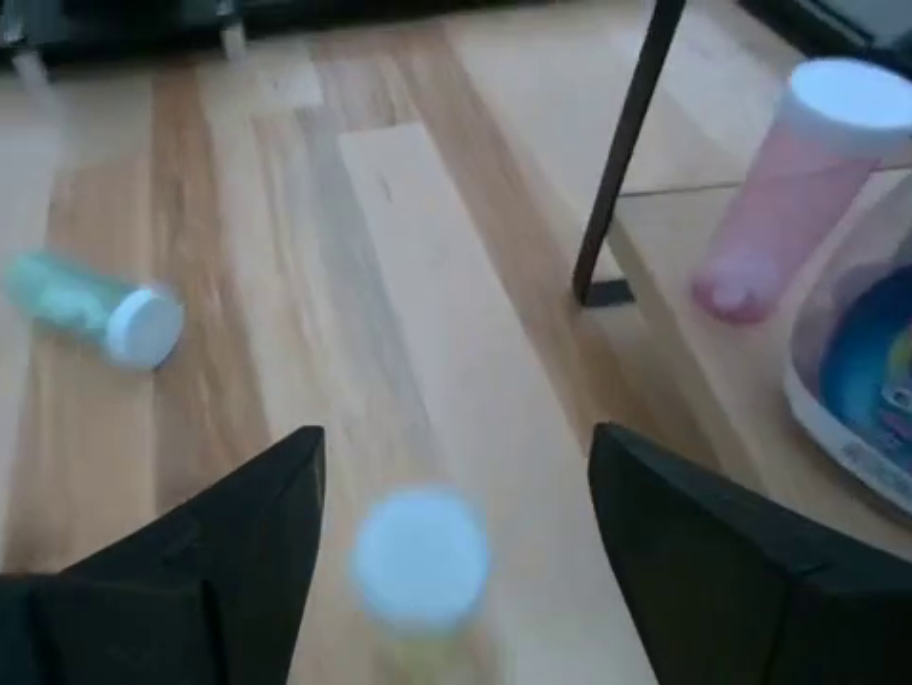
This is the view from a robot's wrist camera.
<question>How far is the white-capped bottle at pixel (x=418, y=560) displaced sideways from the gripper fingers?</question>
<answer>Left 0.8 centimeters</answer>
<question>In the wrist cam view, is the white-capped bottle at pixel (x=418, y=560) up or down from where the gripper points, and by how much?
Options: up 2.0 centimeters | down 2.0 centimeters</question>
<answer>down 2.0 centimeters</answer>
